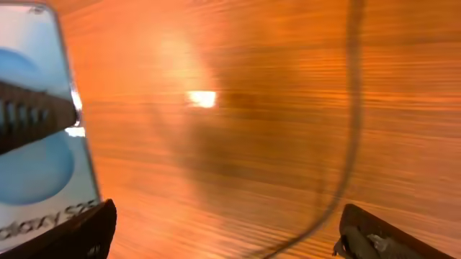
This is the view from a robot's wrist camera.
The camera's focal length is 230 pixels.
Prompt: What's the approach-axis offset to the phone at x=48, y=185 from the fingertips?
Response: About 44mm, forward only.

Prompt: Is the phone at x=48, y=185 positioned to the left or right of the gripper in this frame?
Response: Left.

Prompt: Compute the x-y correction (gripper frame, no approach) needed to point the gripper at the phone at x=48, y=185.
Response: Move the gripper 113mm to the left and 22mm down.

